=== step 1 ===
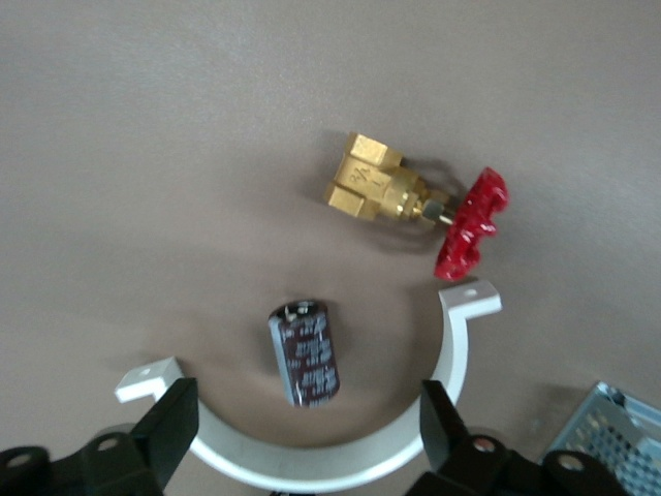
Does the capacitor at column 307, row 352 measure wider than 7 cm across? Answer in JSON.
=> {"result": false}
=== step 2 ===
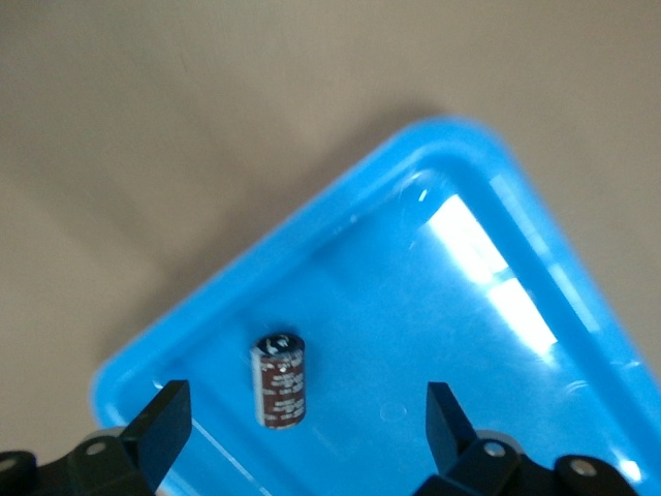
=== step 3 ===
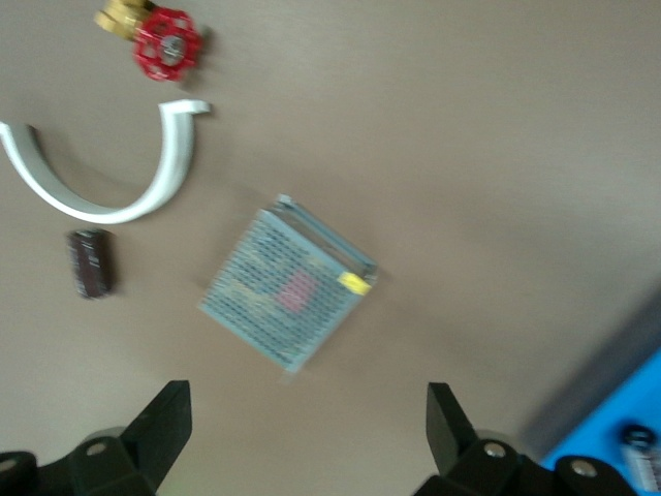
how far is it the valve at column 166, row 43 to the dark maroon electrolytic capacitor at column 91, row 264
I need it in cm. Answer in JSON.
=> {"result_cm": 21.2}
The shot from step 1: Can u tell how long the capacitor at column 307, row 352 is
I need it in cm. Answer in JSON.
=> {"result_cm": 5.4}
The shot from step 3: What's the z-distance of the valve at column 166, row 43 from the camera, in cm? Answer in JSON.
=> {"result_cm": 27.6}
